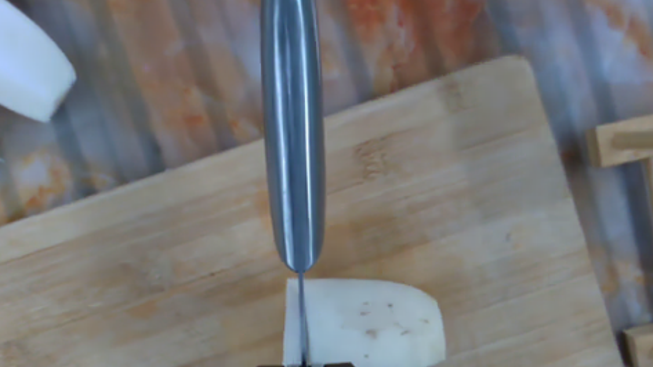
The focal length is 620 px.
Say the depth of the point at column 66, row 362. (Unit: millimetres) 325
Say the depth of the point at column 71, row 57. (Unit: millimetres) 338
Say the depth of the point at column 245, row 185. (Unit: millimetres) 326
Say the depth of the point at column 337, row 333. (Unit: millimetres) 255
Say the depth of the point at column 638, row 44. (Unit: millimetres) 347
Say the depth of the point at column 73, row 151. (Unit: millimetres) 339
